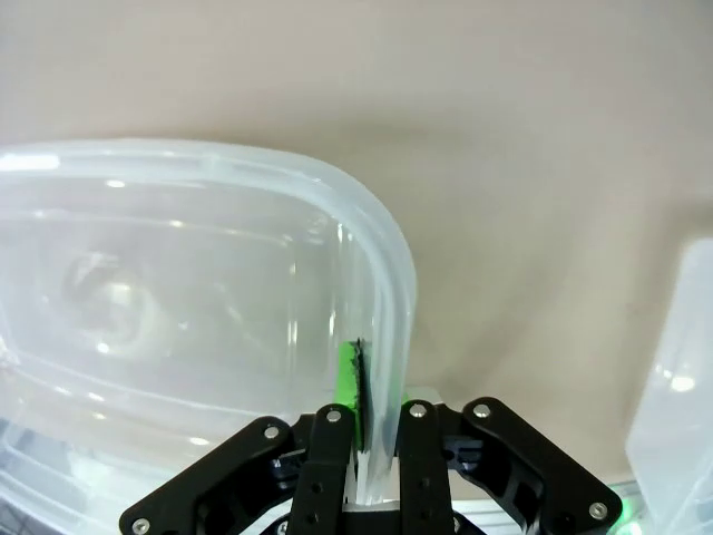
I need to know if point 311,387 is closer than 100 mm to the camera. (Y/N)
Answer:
N
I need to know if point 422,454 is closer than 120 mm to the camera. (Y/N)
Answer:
Y
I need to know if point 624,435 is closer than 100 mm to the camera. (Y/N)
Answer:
N
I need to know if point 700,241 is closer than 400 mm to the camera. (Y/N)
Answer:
Y
